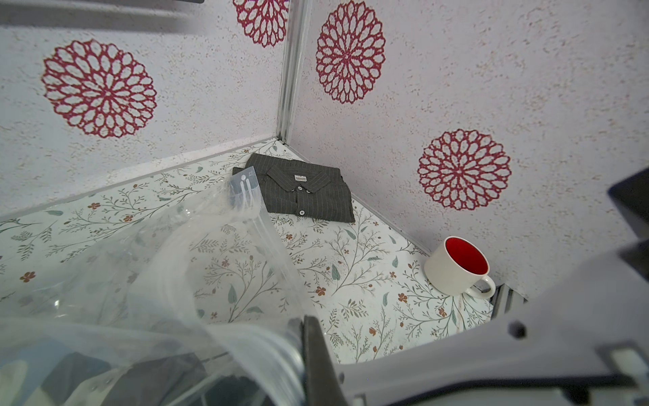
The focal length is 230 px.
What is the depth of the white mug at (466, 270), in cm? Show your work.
Real size ≈ 10.6 cm
Edges: (444, 294), (482, 253)
Size in the image = √((482 - 444)² + (294 - 253)²) = 56 px
Distance from the camera = focal length × real size / size in the image = 230 × 10.6 / 56 = 43.5 cm
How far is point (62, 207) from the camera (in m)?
0.428
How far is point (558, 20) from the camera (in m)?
0.333
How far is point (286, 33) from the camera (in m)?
0.641
